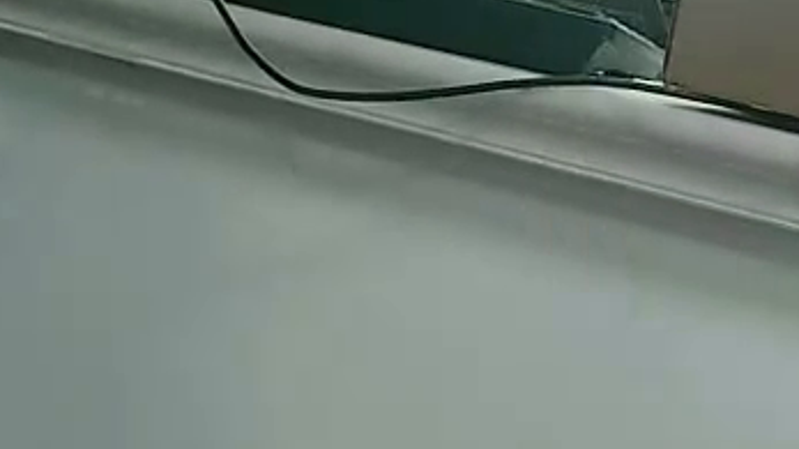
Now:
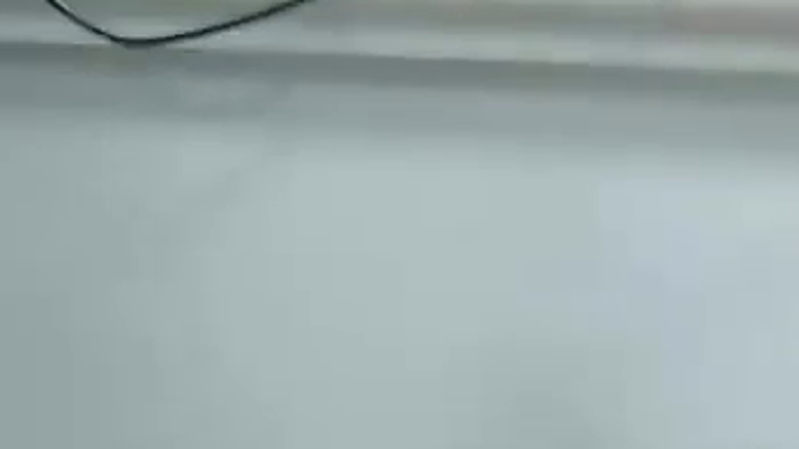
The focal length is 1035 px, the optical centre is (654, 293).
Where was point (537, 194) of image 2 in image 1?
[621, 327]
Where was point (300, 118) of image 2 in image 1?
[412, 206]
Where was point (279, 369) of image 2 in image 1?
[307, 448]
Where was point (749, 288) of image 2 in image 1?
out of view
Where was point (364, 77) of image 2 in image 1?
[487, 180]
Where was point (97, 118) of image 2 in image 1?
[216, 164]
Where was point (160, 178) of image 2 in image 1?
[255, 233]
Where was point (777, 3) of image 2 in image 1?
out of view
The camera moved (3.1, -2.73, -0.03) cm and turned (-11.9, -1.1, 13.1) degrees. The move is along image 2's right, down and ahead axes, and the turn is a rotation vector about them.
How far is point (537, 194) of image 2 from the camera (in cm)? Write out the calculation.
Match in image 1: (621, 327)
Lens distortion: small
With the camera's turn undone = (621, 327) rotated by (11.9, 1.1, -13.1) degrees = (624, 117)
Shift in x = 624 - 537 = 87 px
Pixels from centre = 624 - 654 = -30 px
Depth = (focal length * move right - pixels from centre * move ahead) / shift = (1035 * 3.1 - (-30) * (-0.03)) / 87 = (3208.5 - 0.9) / 87 = 3207.6 / 87 = 36.9 cm
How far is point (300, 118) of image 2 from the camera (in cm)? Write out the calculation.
Match in image 1: (412, 206)
Lens distortion: small
With the camera's turn undone = (412, 206) rotated by (11.9, 1.1, -13.1) degrees = (386, 43)
Shift in x = 386 - 300 = 86 px
Pixels from centre = 386 - 654 = -268 px
Depth = (focal length * move right - pixels from centre * move ahead) / shift = (1035 * 3.1 - (-268) * (-0.03)) / 86 = (3208.5 - 8.04) / 86 = 3200.46 / 86 = 37.2 cm
